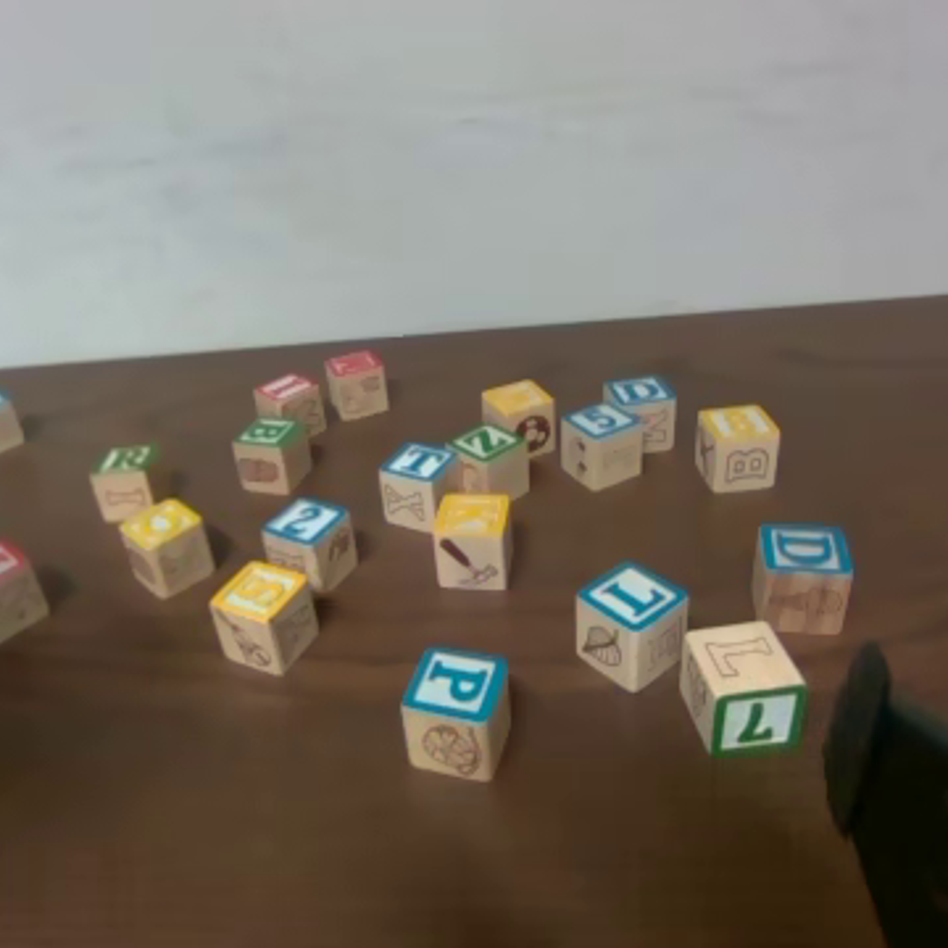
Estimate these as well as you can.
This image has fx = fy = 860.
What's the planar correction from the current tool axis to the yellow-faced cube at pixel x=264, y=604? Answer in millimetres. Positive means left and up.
(52, -116)
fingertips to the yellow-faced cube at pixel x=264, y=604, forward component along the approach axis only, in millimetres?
212
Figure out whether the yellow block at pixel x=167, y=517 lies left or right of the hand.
left
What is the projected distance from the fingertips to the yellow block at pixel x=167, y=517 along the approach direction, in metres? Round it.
0.28
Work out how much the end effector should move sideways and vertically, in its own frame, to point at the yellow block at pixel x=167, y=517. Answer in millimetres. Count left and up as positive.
(107, -113)
